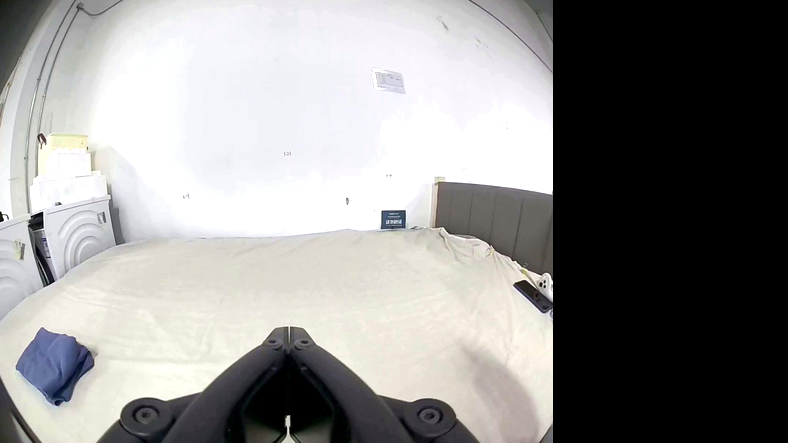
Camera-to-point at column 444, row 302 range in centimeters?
about 37.3 cm

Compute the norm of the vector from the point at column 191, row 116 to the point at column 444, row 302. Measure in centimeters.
about 147.9 cm

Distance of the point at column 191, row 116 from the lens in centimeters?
about 113.1 cm

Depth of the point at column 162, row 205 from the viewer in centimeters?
about 124.8 cm

